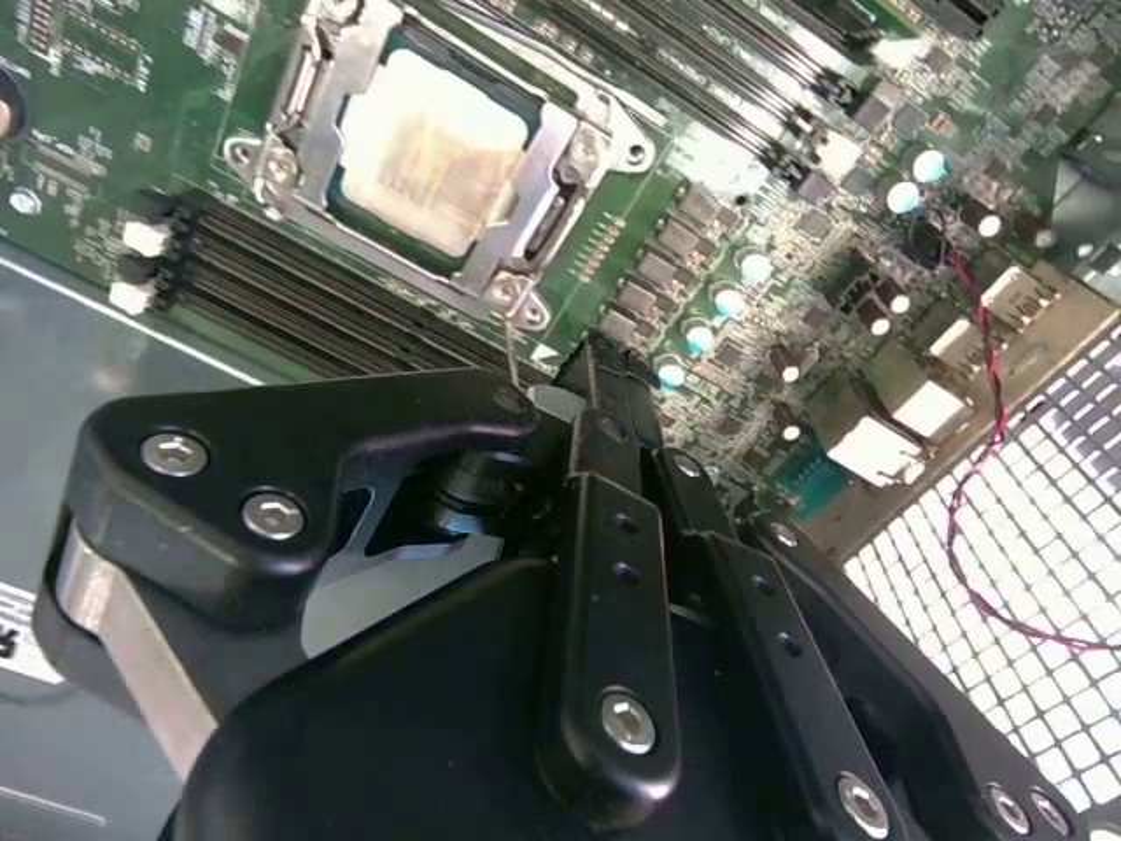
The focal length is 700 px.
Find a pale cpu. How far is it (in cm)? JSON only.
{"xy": [438, 149], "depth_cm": 18.1}
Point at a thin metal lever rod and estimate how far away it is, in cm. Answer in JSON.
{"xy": [508, 337], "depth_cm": 21.7}
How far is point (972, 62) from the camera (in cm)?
17.0
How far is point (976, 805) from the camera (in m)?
0.076
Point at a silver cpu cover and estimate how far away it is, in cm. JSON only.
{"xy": [557, 207], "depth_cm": 19.1}
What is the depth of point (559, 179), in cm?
18.8
